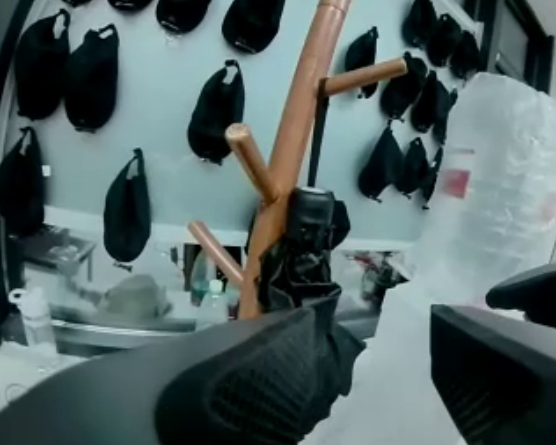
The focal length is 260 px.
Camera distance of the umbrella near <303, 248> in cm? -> 23.6 cm
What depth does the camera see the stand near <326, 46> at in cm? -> 22.7 cm
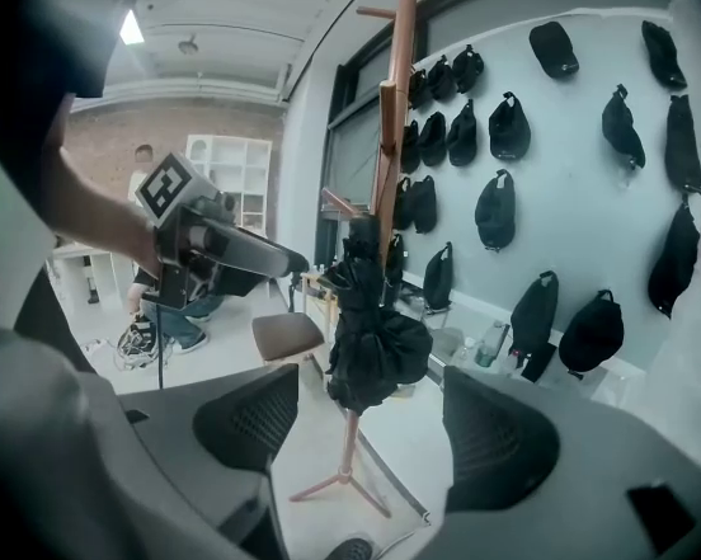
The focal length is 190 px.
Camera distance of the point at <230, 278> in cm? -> 22.9 cm
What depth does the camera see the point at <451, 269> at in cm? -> 72.7 cm
